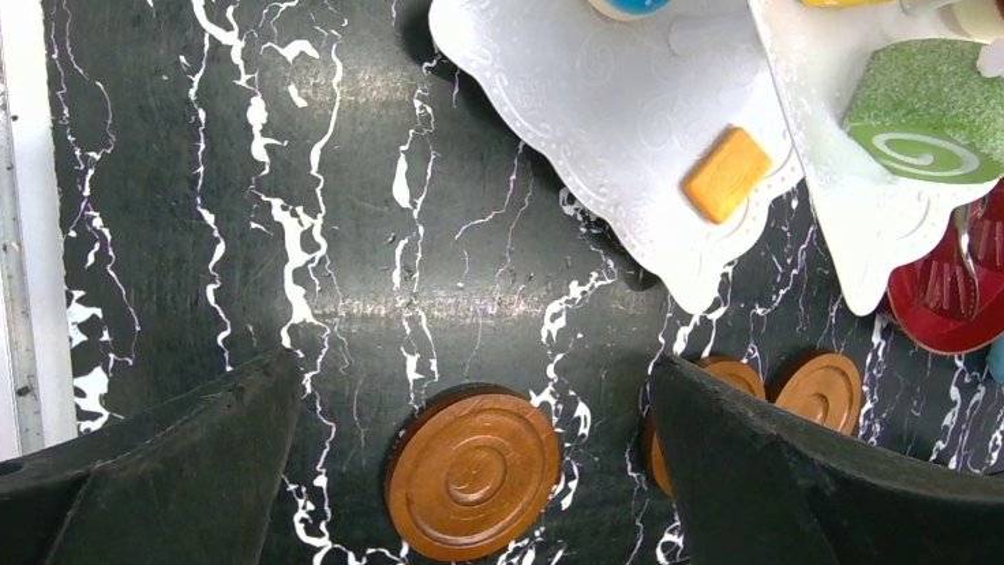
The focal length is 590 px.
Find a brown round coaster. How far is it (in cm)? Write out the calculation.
Pixel: (469, 482)
Edges: (418, 550), (522, 400)
Apparent size = sqrt((522 - 418)^2 + (550 - 400)^2) = 183 px
Actual size: about 10.7 cm
Distance from the camera = focal length * actual size / apparent size = 590 * 10.7 / 183 = 34.5 cm
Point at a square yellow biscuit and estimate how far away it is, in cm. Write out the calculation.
Pixel: (735, 167)
Edges: (699, 208), (756, 143)
Apparent size = sqrt((756 - 699)^2 + (208 - 143)^2) = 86 px
Actual size: about 5.6 cm
Distance from the camera = focal length * actual size / apparent size = 590 * 5.6 / 86 = 38.4 cm
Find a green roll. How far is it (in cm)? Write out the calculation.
Pixel: (940, 120)
Edges: (916, 178), (972, 43)
Apparent size = sqrt((972 - 916)^2 + (178 - 43)^2) = 146 px
Actual size: about 5.5 cm
Distance from the camera = focal length * actual size / apparent size = 590 * 5.5 / 146 = 22.2 cm
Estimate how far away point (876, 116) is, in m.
0.22
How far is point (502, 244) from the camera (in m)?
0.33
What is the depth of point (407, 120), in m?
0.29
